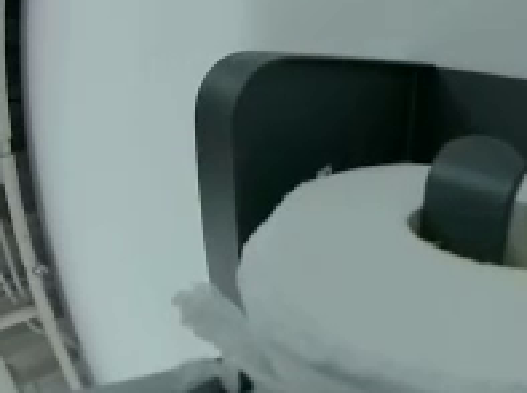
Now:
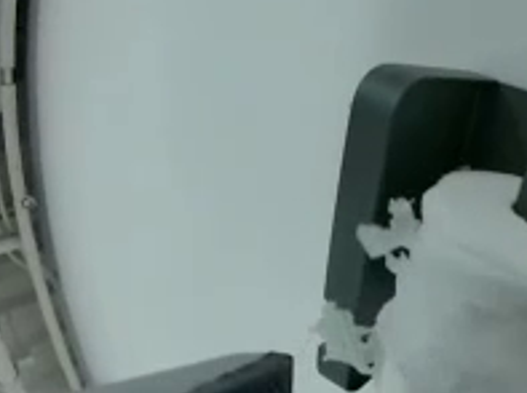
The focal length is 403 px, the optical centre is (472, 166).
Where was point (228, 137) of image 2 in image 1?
[180, 178]
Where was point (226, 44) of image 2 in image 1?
[168, 78]
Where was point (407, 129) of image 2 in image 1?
[268, 128]
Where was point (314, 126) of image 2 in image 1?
hidden
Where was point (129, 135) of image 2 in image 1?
[103, 188]
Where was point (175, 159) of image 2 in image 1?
[140, 208]
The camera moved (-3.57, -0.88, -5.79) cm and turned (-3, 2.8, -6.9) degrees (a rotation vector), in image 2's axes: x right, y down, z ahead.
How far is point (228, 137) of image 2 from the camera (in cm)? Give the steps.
In image 1: (180, 178)
Lens distortion: too large to triangulate
Estimated depth ~ 35.8 cm
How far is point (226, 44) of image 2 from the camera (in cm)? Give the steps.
In image 1: (168, 78)
Lens distortion: too large to triangulate
Estimated depth ~ 34.5 cm
